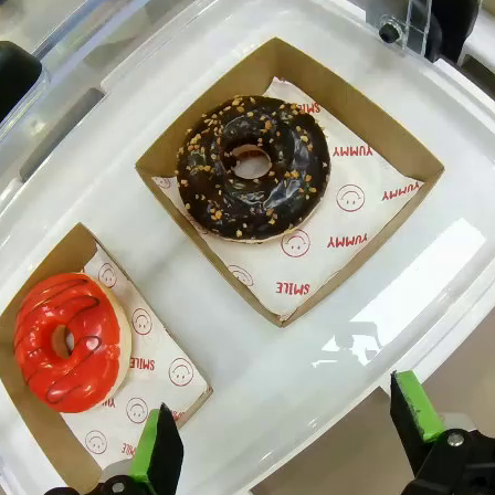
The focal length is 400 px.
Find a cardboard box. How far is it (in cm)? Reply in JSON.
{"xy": [275, 60], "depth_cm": 24.3}
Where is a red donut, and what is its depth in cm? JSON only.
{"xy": [71, 301], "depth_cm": 24.1}
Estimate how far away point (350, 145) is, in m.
0.243
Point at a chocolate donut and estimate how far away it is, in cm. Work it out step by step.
Location: (240, 209)
Edge pixels: (177, 169), (329, 169)
Size in pixels = 329 - 177 = 152 px
Real size ~ 9.0 cm
Distance = focal length * real size / size in pixels = 400 * 9.0 / 152 = 23.7 cm
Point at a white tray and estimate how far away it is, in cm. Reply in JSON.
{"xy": [284, 383], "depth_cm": 23.6}
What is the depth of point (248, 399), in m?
0.239
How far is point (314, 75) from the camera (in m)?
0.236
